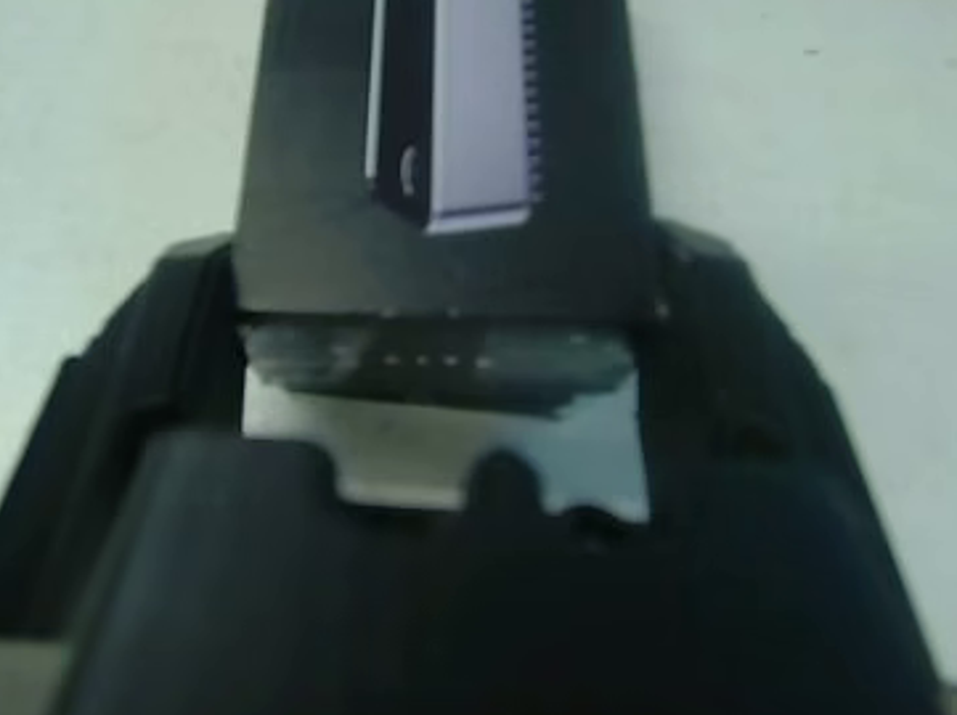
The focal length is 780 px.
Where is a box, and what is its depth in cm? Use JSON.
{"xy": [446, 239], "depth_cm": 10.1}
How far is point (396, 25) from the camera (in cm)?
11.6
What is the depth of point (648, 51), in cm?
18.6
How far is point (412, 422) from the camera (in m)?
0.135
